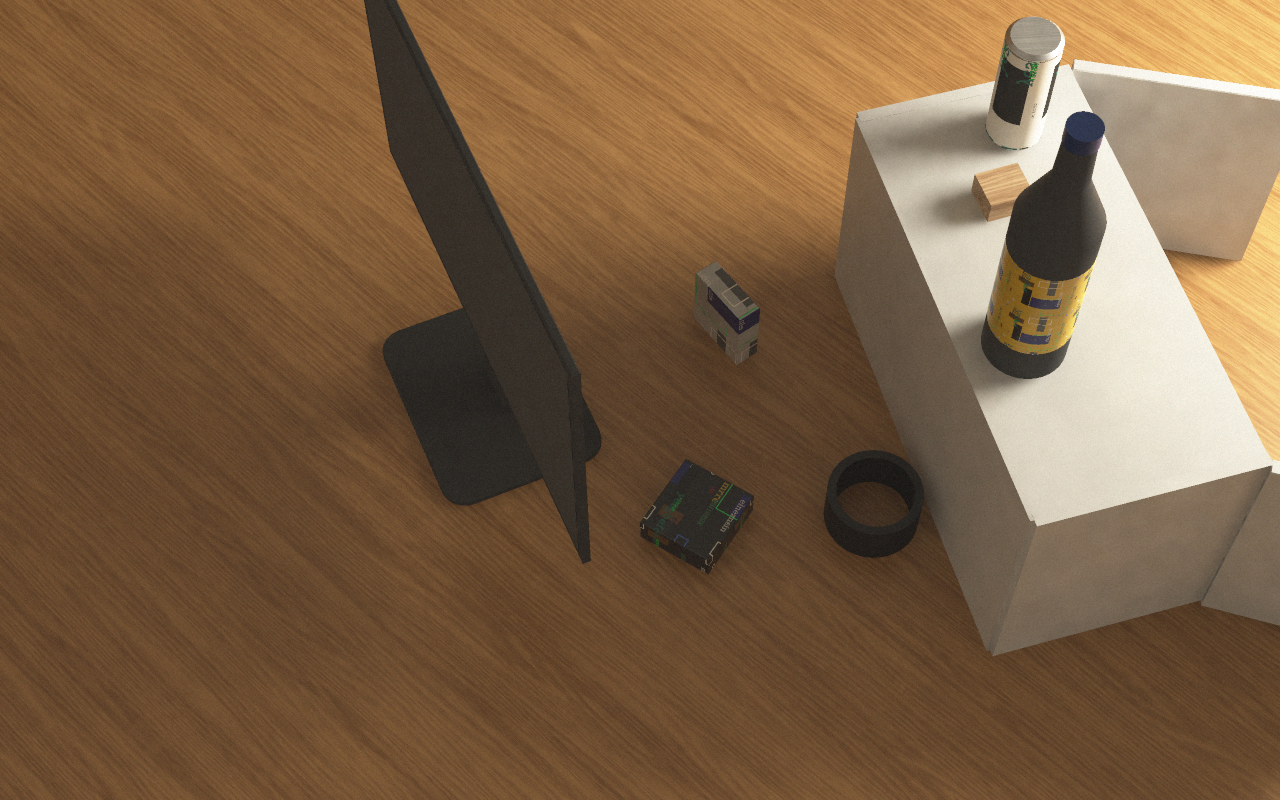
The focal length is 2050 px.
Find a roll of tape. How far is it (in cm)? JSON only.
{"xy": [880, 473], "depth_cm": 202.5}
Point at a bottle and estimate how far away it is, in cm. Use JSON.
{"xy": [1047, 259], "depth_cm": 164.6}
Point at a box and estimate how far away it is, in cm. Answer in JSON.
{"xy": [696, 516], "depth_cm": 198.8}
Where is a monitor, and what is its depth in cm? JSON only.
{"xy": [496, 305], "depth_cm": 182.7}
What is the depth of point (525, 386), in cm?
183.3
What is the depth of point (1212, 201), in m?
2.104
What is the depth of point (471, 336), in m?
2.123
